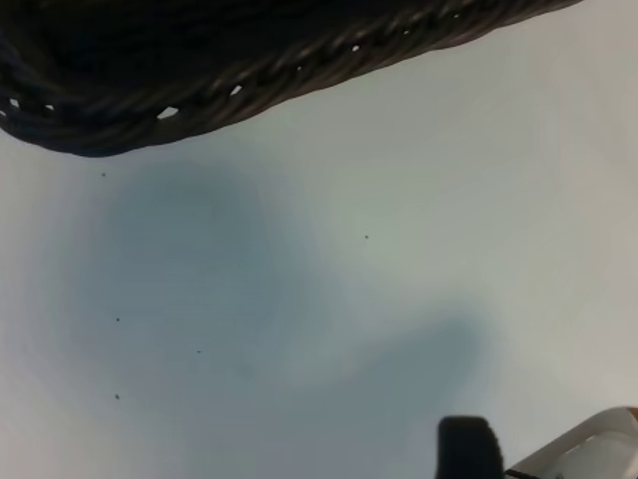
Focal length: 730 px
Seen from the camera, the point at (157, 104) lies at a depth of 223 mm.
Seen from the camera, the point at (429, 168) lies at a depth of 349 mm.
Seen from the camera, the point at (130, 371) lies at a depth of 302 mm.
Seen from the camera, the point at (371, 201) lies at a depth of 338 mm.
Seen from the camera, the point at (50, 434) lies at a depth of 292 mm.
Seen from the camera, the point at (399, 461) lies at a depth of 345 mm.
